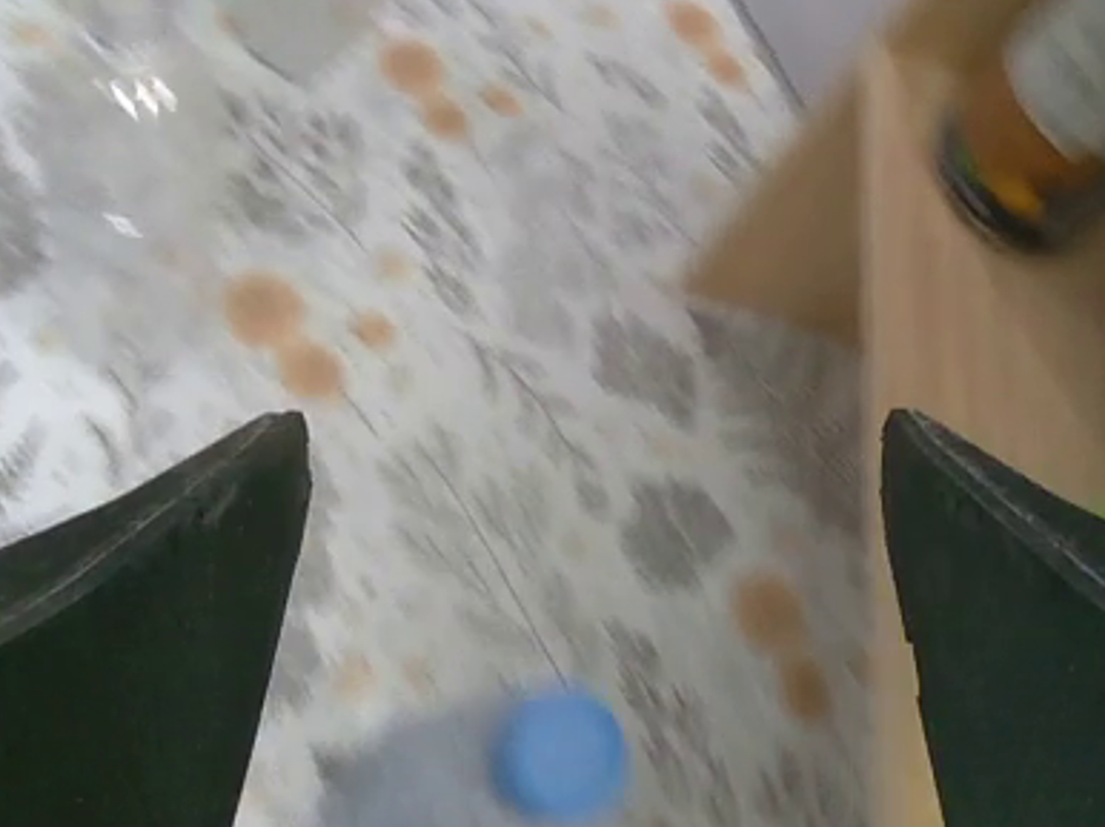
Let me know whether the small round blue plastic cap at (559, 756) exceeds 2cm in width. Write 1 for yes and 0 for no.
1
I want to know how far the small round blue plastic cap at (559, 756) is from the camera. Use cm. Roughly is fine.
27
